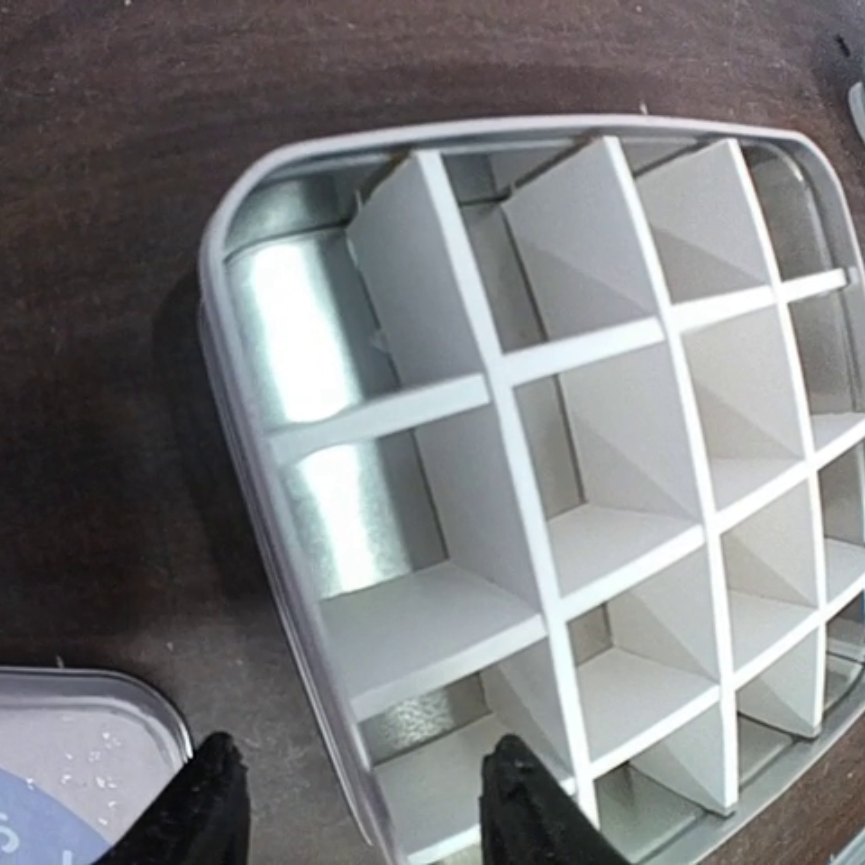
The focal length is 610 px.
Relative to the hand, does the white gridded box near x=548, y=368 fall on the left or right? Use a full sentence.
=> The side of the gripper that the white gridded box near x=548, y=368 is on is the right.
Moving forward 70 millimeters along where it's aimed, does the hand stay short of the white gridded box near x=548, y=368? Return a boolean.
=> False
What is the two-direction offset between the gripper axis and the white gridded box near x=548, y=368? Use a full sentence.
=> To line the gripper up with the white gridded box near x=548, y=368 in its own frame, it should move 33 millimeters to the right and 57 millimeters up.
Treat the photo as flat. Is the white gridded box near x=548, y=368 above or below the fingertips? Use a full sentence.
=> The white gridded box near x=548, y=368 appears above the fingertips in the photo.
